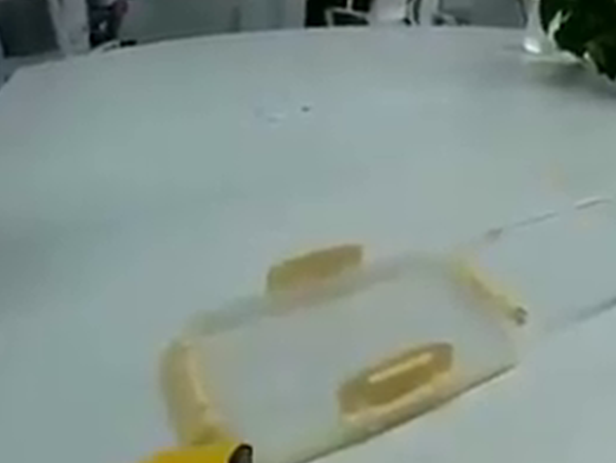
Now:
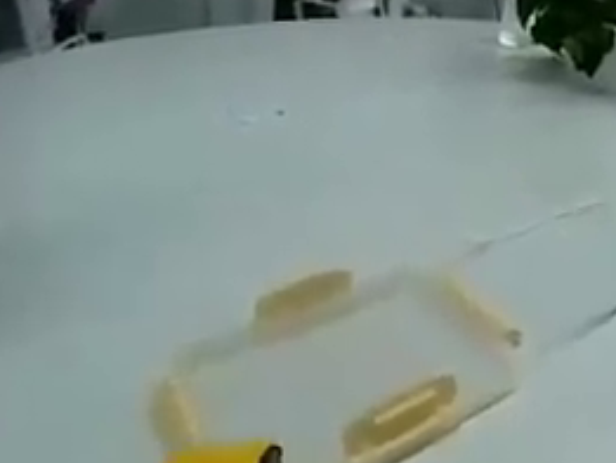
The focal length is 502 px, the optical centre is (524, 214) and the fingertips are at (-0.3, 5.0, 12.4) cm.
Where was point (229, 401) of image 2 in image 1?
[236, 365]
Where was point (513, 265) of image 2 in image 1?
[525, 250]
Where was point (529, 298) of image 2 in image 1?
[538, 281]
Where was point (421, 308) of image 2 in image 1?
[430, 287]
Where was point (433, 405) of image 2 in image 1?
[428, 370]
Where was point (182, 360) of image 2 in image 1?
[194, 324]
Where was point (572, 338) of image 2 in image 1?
[577, 320]
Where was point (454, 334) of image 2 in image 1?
[461, 310]
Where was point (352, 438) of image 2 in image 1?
[347, 395]
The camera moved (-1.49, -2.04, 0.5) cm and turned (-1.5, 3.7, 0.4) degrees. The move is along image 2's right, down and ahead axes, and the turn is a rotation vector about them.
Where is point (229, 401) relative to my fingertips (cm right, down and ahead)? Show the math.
In image 1: (236, 365)
Lens distortion: too large to triangulate
Depth ≈ 21.0 cm
Right of the camera ≈ -14.9 cm
Down from the camera ≈ 9.5 cm
From the fingertips = (right, down, depth) - fingertips = (-14.9, 9.5, 21.0) - (-0.3, 5.0, 12.4) = (-14.6, 4.5, 8.6) cm
Is that point where the fingertips would close? no
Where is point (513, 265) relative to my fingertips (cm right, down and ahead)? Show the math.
In image 1: (525, 250)
Lens distortion: small
Corrected for the turn = (525, 250) rotated by (1.5, -3.7, -0.4) degrees = (493, 237)
Disparity in y = 237 - 265 = -28 px
Pixels from centre = 237 - 214 = 23 px
Depth = (focal length * move down - pixels from centre * move ahead) / disparity = (502 * (-2.04) - 23 * 0.5) / (-28) = (-1024.08 - 11.5) / (-28) = -1035.58 / (-28) = 37.0 cm
Right of the camera = (x - centre x) * depth / focal length = (513 - 524) * 37.0 / 502 = -0.8 cm
Down from the camera = (y - centre y) * depth / focal length = (265 - 214) * 37.0 / 502 = 3.8 cm
From the fingertips = (right, down, depth) - fingertips = (-0.8, 3.8, 37.0) - (-0.3, 5.0, 12.4) = (-0.5, -1.2, 24.6) cm
Is that point where the fingertips would close? no
